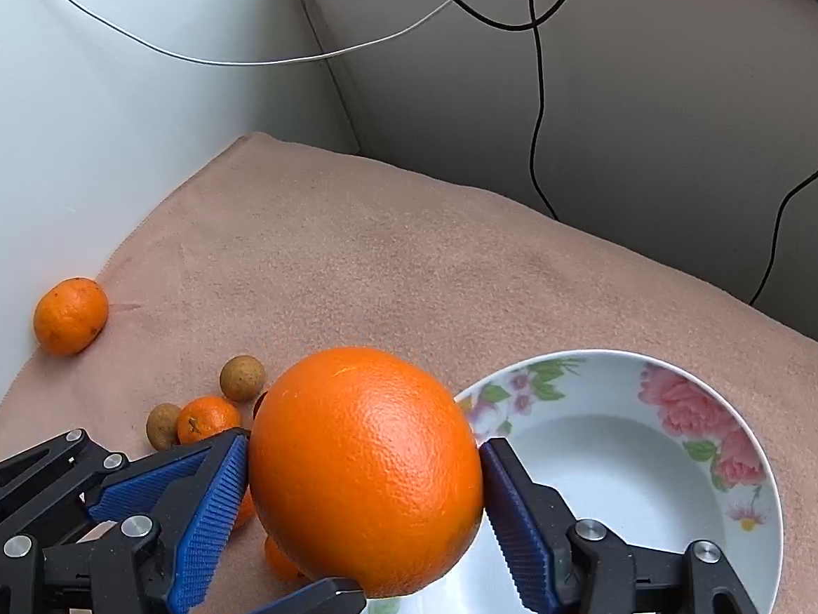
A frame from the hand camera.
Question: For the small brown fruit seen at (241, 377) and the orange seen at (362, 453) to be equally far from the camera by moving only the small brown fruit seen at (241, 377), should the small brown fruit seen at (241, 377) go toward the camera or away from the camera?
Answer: toward the camera

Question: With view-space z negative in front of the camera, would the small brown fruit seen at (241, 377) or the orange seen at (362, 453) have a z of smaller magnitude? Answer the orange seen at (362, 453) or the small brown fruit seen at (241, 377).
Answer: the orange

